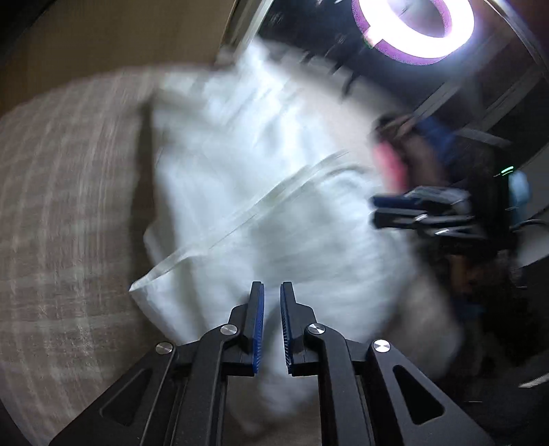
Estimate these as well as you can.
range to the spot at 119,264	133 mm.
measured depth of the spot at 120,189	154 mm.
sensor-to-spot at 414,102 distance	634 mm.
the spot at 400,184 camera depth	311 mm.
camera-to-spot at 112,125 distance	171 mm.
distance camera to the spot at 138,317	125 mm.
measured distance the spot at 120,189 to the spot at 400,184	394 mm.
depth to the spot at 112,302	120 mm.
